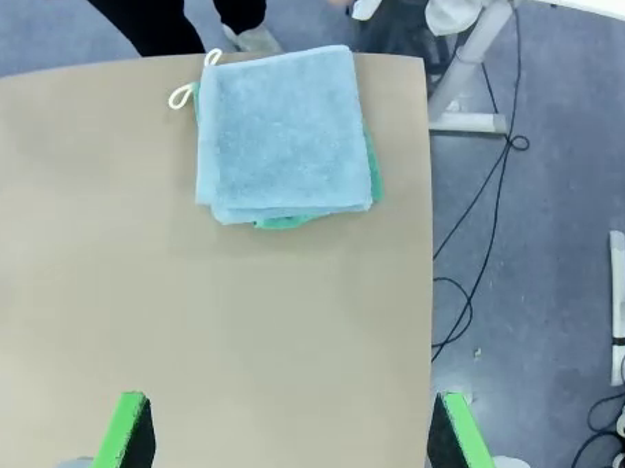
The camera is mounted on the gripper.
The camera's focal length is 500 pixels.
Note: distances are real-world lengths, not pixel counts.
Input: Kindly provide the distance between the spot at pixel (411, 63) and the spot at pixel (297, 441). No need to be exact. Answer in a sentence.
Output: The distance separating the spot at pixel (411, 63) and the spot at pixel (297, 441) is roughly 18 inches.
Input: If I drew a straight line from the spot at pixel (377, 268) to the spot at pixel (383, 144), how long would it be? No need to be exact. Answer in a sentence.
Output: A straight line from the spot at pixel (377, 268) to the spot at pixel (383, 144) would be 6 inches long.
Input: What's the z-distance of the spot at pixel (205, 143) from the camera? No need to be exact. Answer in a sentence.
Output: From the lens, the spot at pixel (205, 143) is about 21 inches away.
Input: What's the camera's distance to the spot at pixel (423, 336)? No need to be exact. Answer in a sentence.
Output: The spot at pixel (423, 336) sits 21 inches from the camera.
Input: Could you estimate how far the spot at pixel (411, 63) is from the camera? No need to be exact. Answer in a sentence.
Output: The camera is separated from the spot at pixel (411, 63) by 23 inches.
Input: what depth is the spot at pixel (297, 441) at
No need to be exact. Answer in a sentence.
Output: Relative to the camera, the spot at pixel (297, 441) sits at a depth of 20 inches.
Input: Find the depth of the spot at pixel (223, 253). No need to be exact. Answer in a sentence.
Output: Seen from the camera, the spot at pixel (223, 253) lies at a depth of 21 inches.
